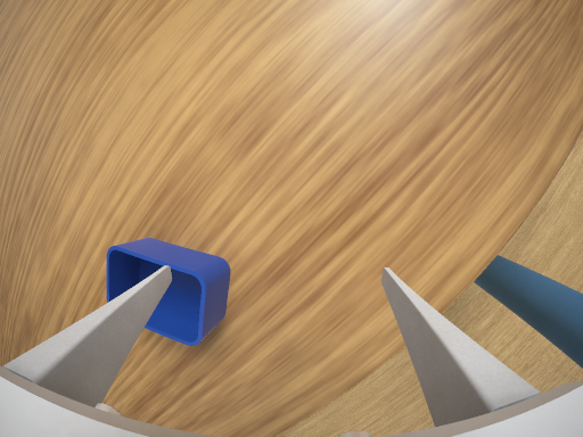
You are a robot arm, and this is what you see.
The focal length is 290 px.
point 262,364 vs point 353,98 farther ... point 262,364
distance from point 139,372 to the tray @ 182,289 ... 5.1 in
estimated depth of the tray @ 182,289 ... 9.1 in
